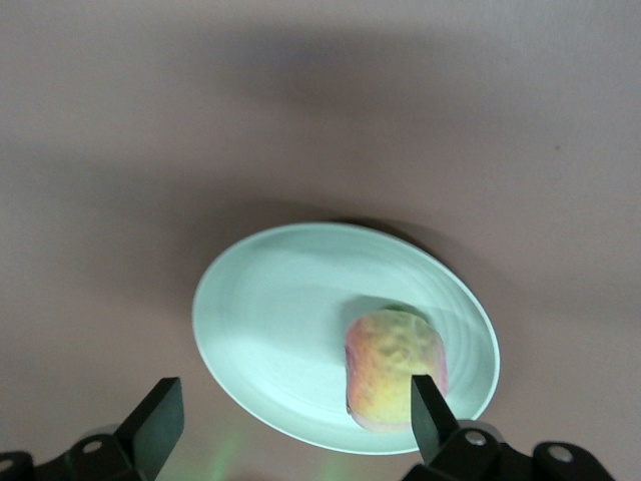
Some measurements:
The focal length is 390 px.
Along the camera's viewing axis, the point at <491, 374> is 0.259m out.
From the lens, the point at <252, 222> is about 0.272m away.
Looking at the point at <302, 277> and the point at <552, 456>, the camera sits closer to the point at <552, 456>.
